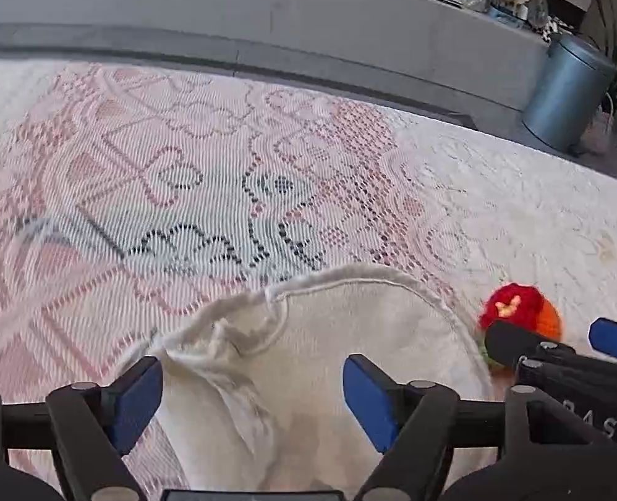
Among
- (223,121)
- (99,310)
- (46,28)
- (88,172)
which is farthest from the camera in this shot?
(46,28)

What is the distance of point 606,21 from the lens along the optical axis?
1.540 meters

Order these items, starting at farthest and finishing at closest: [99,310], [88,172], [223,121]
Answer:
[223,121] > [88,172] > [99,310]

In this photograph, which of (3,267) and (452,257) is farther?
(452,257)

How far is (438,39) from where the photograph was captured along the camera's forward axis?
4.787 ft

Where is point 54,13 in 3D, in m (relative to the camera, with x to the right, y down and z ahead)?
(-0.876, -0.858, 1.308)

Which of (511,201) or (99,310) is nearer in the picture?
(99,310)

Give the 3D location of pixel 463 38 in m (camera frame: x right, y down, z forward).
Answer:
(0.564, -0.741, 1.452)

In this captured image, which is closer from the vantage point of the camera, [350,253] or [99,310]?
[99,310]

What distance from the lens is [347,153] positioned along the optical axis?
1.121ft

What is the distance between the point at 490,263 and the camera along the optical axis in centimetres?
29.7

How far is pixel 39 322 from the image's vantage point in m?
0.190

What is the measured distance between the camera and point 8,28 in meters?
1.265

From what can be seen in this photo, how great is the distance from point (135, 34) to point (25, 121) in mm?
1285

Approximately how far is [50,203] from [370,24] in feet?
4.737

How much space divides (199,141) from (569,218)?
1.057 ft

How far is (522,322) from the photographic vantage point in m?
0.210

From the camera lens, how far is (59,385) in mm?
171

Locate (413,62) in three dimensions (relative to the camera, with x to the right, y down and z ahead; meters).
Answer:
(0.388, -0.664, 1.528)

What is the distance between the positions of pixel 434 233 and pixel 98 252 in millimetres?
209

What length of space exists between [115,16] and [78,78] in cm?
130.0

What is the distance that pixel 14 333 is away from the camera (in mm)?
181

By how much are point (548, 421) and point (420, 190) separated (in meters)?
0.266
